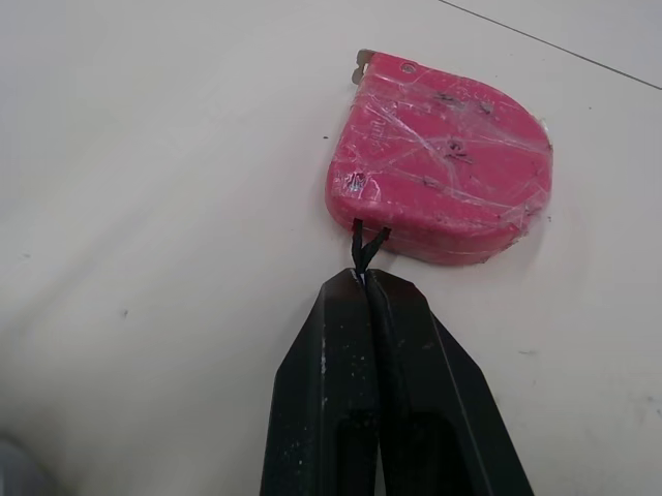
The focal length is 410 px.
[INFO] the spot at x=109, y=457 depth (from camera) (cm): 7.7
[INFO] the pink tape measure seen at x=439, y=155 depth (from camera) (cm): 10.6
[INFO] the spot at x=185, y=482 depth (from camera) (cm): 7.7
